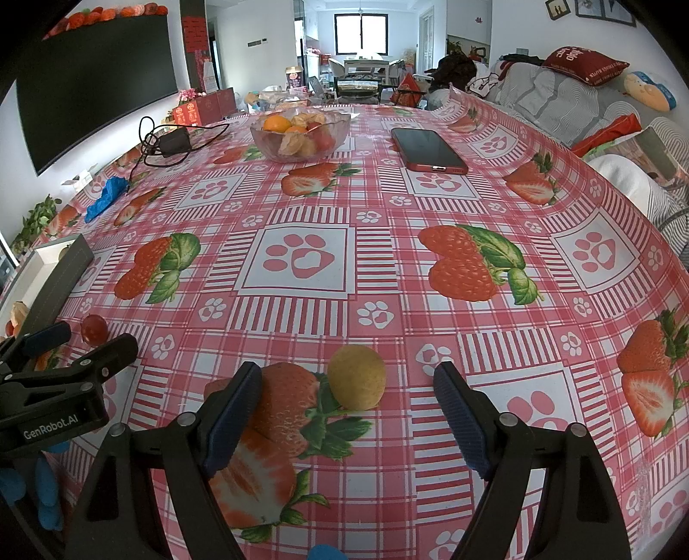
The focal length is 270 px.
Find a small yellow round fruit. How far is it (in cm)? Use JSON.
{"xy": [355, 368], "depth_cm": 10.4}
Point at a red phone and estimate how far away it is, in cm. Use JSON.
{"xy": [424, 152], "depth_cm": 28.3}
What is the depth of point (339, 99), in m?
0.735
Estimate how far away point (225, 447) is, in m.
0.069
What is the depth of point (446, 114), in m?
0.461
